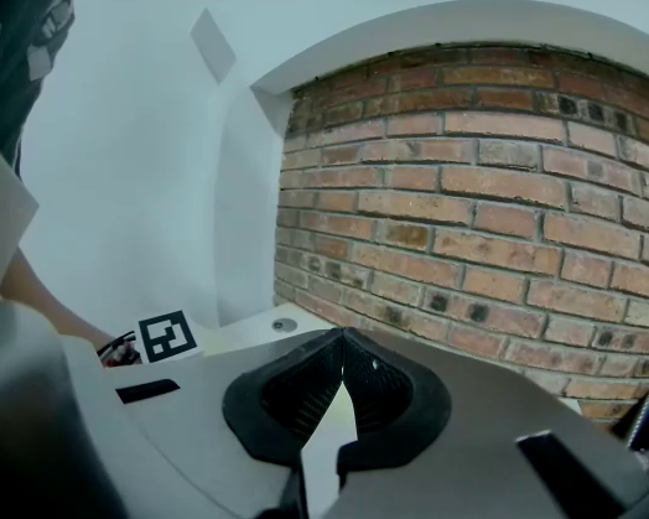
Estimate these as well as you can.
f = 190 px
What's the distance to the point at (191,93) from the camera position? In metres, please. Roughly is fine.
0.40
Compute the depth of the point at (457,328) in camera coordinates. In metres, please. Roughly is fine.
0.31
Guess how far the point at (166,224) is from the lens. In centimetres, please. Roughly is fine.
47
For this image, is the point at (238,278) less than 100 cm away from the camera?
Yes
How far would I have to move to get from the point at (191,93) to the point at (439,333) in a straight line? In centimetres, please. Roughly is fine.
95
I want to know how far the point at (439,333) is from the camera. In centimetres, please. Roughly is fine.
33
